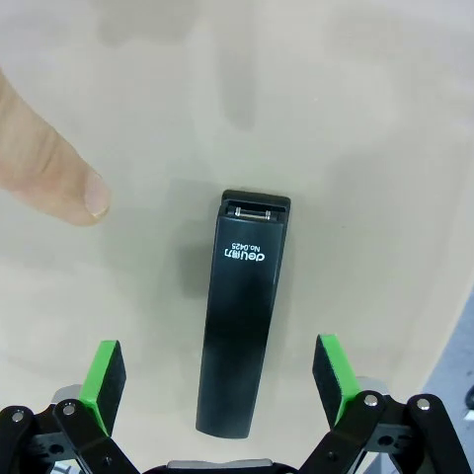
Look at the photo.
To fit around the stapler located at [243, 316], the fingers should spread 3 centimeters.
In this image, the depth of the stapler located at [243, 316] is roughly 15 centimeters.
